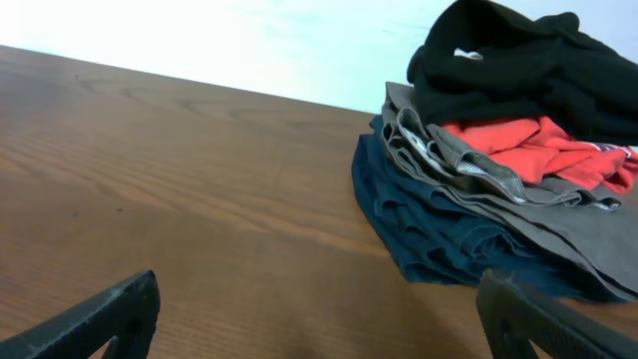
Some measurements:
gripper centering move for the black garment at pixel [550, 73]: 8 inches to the right, then 2 inches up.
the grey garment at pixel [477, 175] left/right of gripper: Right.
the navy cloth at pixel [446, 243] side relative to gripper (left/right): Right.
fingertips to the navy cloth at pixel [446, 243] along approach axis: 6 inches.
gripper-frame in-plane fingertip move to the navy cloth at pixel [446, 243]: 4 inches to the right, then 4 inches down.
